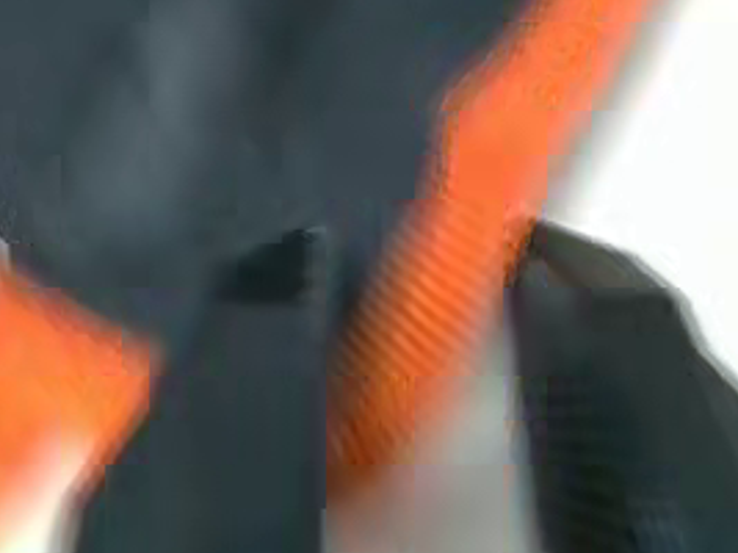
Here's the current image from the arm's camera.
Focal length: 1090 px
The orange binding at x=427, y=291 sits 0.097 meters from the camera.
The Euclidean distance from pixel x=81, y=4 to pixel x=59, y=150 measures 0.020 meters.
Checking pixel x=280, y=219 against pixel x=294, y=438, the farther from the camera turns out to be pixel x=280, y=219.
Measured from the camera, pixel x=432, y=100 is 0.110 meters away.
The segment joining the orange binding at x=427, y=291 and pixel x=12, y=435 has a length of 0.046 meters.
